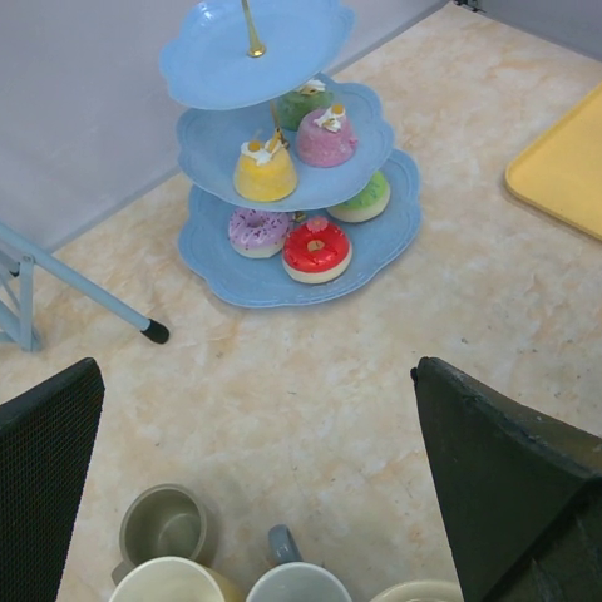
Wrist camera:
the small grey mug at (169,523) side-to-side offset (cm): left by 7.1
